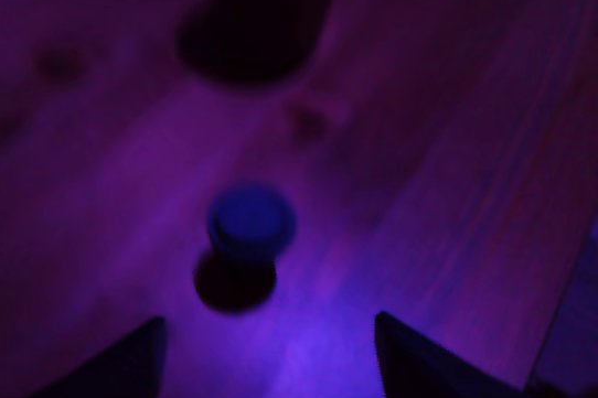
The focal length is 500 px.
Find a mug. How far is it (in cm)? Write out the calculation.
Position in the image: (260, 7)
Endpoints: (213, 8), (327, 8)
Span in the image = 327 - 213 = 114 px
Actual span ≈ 6.5 cm
Depth = focal length × actual span / span in the image = 500 × 6.5 / 114 = 28.5 cm
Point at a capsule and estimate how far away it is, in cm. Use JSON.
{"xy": [249, 222], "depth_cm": 19.9}
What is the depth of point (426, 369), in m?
0.094
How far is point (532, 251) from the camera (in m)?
0.244
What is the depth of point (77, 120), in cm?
28.1
